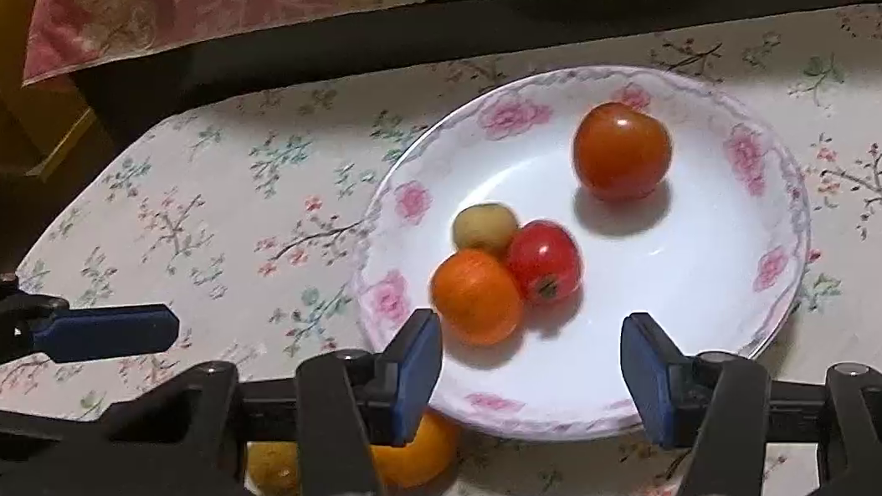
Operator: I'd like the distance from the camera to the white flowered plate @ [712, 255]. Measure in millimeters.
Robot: 243 millimeters.
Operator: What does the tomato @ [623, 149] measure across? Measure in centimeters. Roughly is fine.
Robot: 4 centimeters.
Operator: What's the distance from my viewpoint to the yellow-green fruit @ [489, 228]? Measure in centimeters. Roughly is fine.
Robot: 25 centimeters.
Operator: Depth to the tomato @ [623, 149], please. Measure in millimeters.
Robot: 249 millimeters.
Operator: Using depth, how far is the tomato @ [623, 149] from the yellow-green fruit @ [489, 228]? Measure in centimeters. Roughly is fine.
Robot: 6 centimeters.
